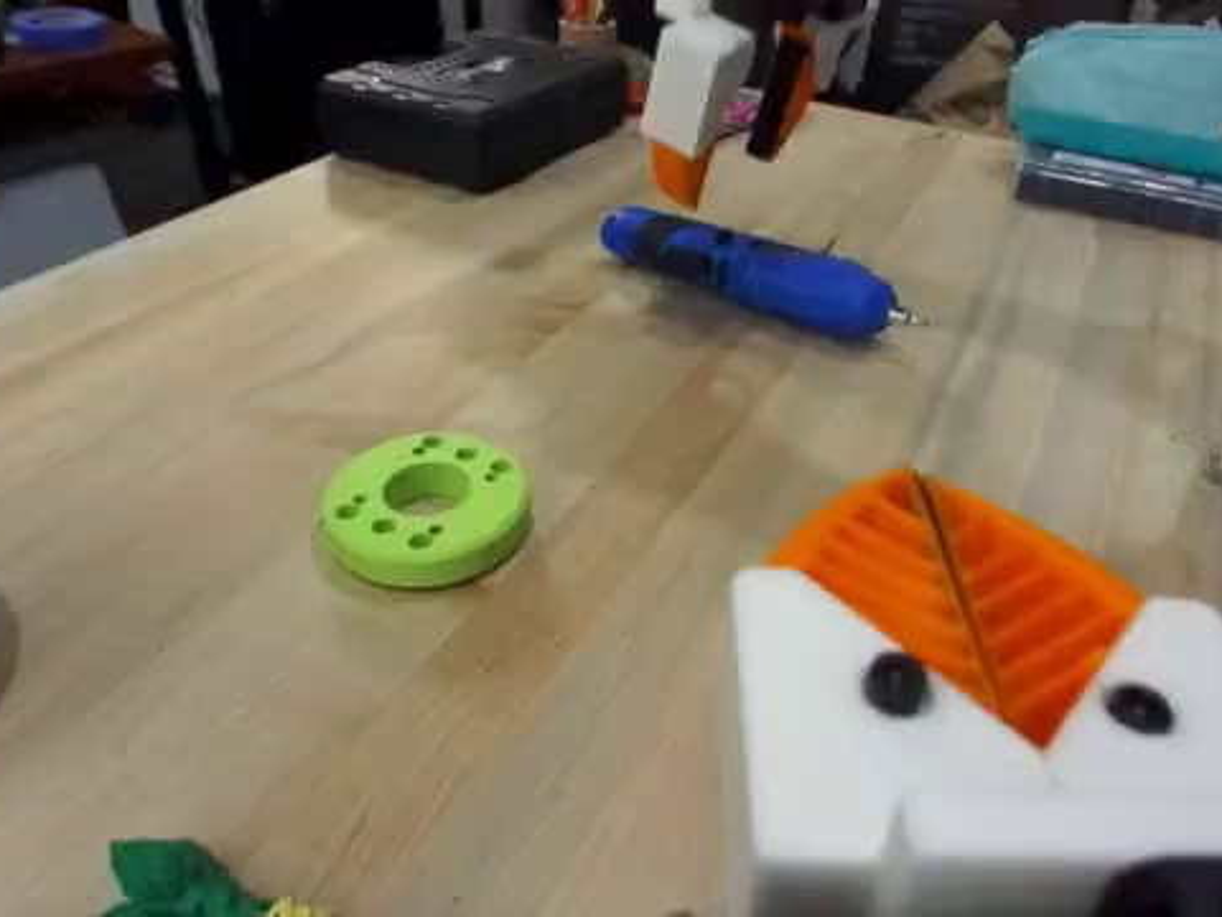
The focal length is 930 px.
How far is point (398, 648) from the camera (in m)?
0.362
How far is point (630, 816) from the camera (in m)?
0.311
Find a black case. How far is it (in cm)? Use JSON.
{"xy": [462, 118], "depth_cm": 69.4}
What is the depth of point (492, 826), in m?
0.305
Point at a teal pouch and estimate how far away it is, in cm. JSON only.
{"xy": [1174, 98], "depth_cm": 71.7}
